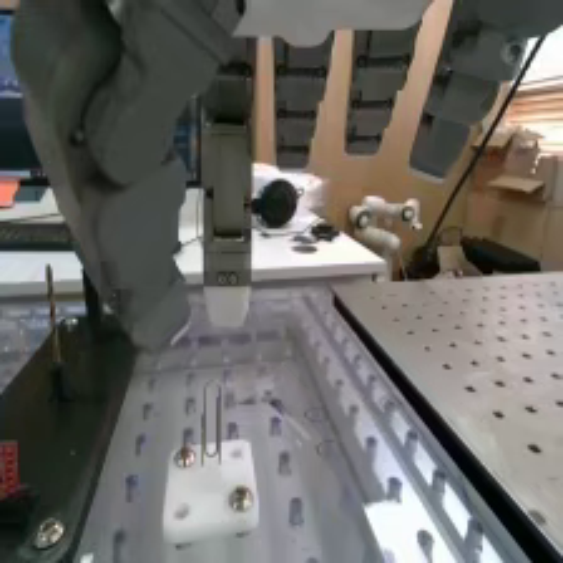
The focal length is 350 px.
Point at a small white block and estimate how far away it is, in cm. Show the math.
Position in the image: (197, 496)
Endpoints: (166, 498), (256, 485)
Apparent span = sqrt((256 - 166)^2 + (498 - 485)^2) = 91 px
Actual span ≈ 3.8 cm
Depth = focal length * actual span / apparent span = 350 * 3.8 / 91 = 14.6 cm
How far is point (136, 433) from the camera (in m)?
0.188
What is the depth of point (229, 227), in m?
0.125
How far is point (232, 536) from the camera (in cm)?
14.0
